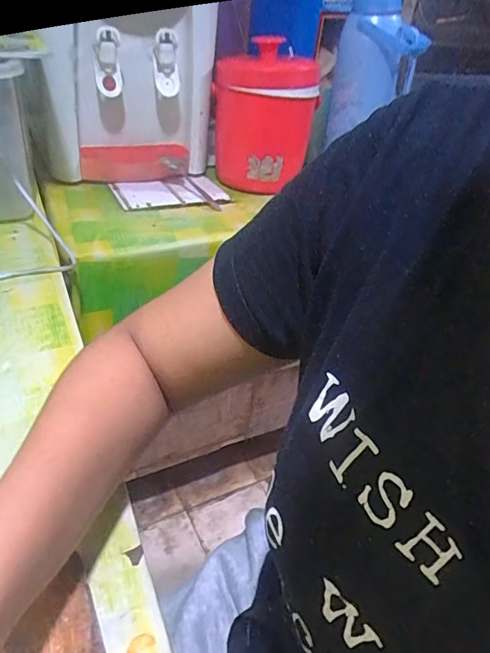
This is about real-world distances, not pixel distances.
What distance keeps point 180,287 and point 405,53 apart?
89.6 cm

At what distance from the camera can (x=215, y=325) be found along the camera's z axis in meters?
0.303

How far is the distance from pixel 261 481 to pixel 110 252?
2.602 ft

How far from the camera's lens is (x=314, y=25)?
0.998 m

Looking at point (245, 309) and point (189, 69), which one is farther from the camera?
point (189, 69)

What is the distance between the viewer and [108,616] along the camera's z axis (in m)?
0.289

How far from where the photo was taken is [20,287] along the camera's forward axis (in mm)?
564

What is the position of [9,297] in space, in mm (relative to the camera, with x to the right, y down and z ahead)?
(-269, -33, 544)

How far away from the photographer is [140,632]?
0.934 feet

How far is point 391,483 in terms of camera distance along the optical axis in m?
0.207

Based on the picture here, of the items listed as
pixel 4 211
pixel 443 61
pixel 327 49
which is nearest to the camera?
pixel 443 61

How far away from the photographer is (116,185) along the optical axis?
897mm

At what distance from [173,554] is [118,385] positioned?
909 mm

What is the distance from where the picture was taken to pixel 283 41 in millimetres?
937

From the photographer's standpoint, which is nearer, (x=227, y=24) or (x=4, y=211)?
(x=4, y=211)

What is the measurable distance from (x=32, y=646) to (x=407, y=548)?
211 millimetres

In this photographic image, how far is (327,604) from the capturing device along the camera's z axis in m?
0.238

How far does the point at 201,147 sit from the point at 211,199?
178 millimetres

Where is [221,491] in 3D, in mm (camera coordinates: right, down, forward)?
(-60, 423, 1217)

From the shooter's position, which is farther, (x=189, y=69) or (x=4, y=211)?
(x=189, y=69)

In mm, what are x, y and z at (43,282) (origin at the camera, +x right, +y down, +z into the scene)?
(-244, -53, 574)

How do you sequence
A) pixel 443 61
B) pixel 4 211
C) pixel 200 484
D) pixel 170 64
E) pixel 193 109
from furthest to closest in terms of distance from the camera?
pixel 200 484 → pixel 193 109 → pixel 170 64 → pixel 4 211 → pixel 443 61

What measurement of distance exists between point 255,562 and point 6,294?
1.315ft
